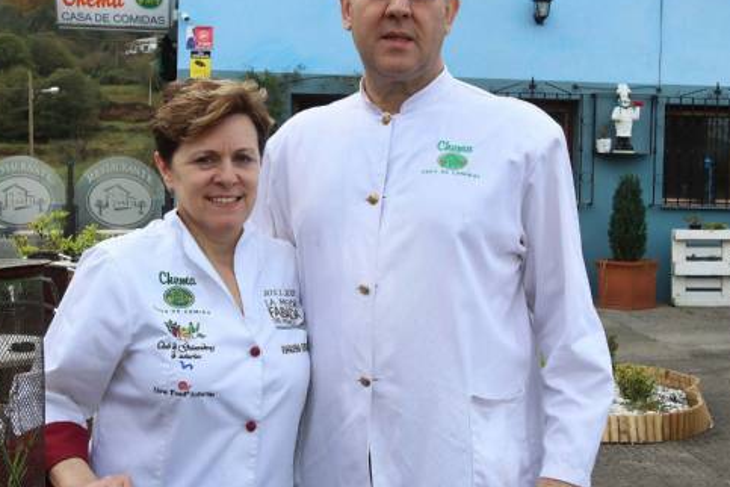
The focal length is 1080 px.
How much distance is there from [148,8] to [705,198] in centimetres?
680

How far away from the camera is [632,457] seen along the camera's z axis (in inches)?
220

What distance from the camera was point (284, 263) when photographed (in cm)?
216

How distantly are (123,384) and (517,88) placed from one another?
35.8ft

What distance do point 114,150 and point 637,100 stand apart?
3314cm

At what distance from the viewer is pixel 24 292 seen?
1732mm

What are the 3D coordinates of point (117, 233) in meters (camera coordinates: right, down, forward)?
(-1.78, -0.07, 7.79)

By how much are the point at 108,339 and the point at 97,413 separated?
177 millimetres

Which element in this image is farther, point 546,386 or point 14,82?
point 14,82

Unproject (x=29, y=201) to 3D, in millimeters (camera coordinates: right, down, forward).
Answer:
(-2476, -307, 7969)

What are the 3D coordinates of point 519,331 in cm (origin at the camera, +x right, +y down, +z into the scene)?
(30, 17, 211)

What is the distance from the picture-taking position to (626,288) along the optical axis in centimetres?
1196

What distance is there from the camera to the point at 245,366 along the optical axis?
6.54 feet

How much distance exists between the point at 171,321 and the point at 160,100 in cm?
48

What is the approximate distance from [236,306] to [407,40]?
608mm

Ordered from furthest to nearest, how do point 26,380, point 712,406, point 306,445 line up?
1. point 712,406
2. point 306,445
3. point 26,380

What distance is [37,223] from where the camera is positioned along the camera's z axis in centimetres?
742

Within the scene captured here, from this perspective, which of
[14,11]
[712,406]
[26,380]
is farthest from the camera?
[14,11]

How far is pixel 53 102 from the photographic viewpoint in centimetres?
4587

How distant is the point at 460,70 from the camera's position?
12.4 meters

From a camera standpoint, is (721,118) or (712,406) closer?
(712,406)

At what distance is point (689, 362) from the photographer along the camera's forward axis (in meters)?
8.50

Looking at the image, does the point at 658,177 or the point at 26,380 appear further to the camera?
the point at 658,177
